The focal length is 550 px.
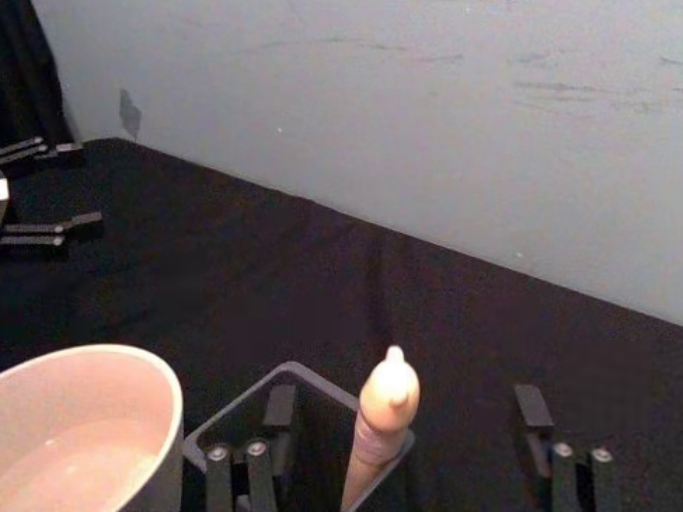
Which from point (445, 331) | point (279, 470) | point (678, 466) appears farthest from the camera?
point (445, 331)

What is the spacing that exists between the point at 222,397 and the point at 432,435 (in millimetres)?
143

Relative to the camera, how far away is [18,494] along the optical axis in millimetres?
314

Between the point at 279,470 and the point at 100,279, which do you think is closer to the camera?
the point at 279,470

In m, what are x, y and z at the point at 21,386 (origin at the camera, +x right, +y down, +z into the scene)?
(-0.175, 0.071, 0.318)

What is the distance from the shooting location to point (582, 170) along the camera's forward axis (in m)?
0.39

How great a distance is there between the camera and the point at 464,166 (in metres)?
0.46

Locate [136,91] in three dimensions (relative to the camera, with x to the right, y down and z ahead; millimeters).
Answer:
(-286, -230, 781)

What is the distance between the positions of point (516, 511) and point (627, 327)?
0.17m

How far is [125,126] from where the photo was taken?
2.794ft

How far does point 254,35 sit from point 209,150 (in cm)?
20.1

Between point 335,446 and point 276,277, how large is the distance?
291 mm

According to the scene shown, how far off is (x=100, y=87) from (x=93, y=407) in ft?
2.16

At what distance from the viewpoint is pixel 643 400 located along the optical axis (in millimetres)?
333

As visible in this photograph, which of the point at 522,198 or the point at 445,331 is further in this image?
the point at 522,198

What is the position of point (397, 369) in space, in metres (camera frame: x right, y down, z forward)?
(0.016, 0.032, 0.159)

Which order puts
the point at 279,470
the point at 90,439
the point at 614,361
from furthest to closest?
the point at 614,361, the point at 90,439, the point at 279,470

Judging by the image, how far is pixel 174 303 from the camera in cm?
48.1

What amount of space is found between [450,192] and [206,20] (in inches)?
13.37

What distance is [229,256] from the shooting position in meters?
0.54

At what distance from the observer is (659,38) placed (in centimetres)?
31.5

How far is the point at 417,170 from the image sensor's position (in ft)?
1.63

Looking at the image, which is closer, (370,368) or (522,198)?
(370,368)
